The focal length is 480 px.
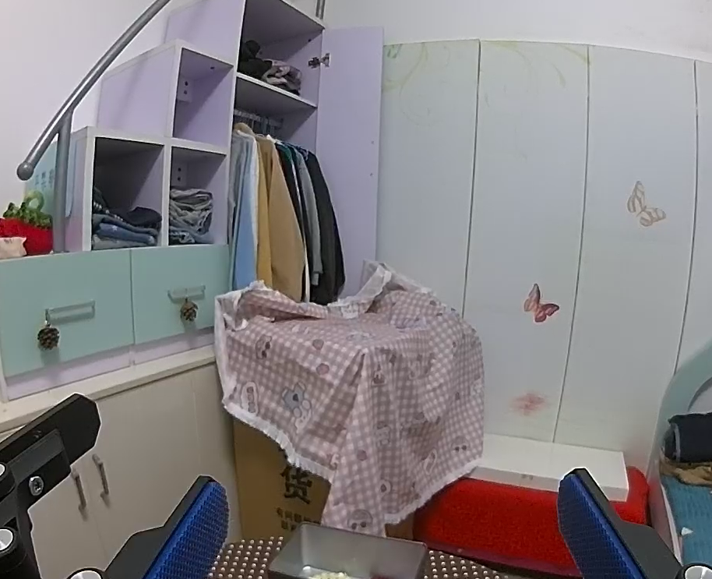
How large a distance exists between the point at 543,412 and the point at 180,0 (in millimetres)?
2111

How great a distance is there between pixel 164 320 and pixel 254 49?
3.277 feet

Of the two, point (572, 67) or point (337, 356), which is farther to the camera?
point (572, 67)

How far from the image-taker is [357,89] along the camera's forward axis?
1.783 metres

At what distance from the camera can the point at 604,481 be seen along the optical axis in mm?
1264

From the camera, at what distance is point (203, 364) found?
48.41 inches

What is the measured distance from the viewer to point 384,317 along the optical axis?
1599mm

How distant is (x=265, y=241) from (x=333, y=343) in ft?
1.587

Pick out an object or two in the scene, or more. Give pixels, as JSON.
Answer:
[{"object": "pale bracelet", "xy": [324, 575]}]

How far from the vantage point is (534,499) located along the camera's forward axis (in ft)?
4.263

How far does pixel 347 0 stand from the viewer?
1867mm

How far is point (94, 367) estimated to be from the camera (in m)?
1.035

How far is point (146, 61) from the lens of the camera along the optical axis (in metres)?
1.236

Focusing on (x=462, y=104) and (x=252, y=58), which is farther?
(x=462, y=104)

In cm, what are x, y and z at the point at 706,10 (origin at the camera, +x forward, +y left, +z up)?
(122.4, -126.4, 112.3)

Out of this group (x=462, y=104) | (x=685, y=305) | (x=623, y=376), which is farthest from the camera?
(x=462, y=104)

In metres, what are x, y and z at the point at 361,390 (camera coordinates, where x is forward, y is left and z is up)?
(1.063, -0.012, -0.224)

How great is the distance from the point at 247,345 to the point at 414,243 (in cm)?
81.9
